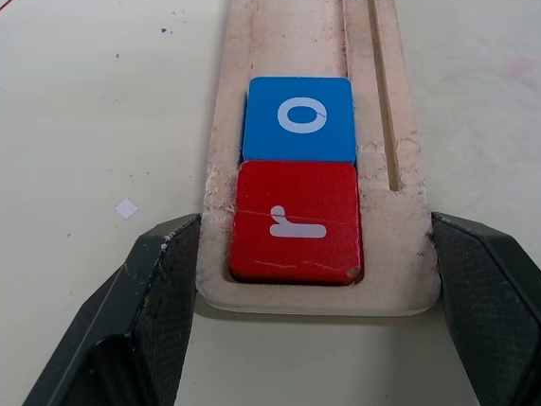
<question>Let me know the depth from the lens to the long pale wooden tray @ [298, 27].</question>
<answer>Around 5.5 inches.</answer>
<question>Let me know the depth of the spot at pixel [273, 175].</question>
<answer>Around 3.9 inches.</answer>
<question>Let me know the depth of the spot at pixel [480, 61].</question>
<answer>Around 5.4 inches.</answer>
